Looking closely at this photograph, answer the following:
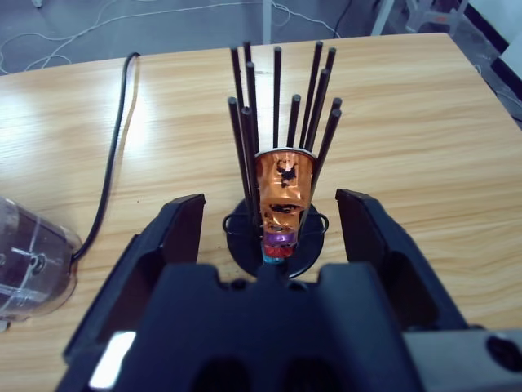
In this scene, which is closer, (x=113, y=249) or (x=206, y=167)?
(x=113, y=249)

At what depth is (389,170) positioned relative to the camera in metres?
0.32

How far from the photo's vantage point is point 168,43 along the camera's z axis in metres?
1.68

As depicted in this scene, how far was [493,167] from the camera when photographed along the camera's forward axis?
0.33 m

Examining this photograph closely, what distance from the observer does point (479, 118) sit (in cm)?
36.7

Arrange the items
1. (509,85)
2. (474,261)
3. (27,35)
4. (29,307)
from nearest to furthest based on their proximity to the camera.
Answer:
(29,307)
(474,261)
(509,85)
(27,35)

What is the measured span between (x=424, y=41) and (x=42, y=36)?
2.59m

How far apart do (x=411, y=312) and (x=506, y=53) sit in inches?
90.81

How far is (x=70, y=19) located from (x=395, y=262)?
2834 millimetres

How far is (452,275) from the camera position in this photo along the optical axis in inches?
10.35

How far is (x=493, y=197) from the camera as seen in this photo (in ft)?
1.01

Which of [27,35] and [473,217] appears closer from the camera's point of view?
[473,217]

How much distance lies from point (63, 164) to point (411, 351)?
0.42m

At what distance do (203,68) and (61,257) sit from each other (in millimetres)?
346

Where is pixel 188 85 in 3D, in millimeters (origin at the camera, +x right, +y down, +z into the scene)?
(-129, -195, 390)

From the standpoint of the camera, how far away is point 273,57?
42.3 cm

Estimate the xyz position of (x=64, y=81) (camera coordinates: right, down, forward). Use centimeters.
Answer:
(-33.9, -21.0, 39.4)

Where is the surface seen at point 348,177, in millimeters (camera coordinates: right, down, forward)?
(105, -39, 317)

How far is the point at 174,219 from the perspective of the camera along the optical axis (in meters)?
0.09

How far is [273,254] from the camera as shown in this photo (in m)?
0.20

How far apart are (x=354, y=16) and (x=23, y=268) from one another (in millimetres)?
2490

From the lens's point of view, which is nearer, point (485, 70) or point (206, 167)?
point (206, 167)

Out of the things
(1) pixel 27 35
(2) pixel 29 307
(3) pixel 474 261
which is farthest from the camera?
(1) pixel 27 35
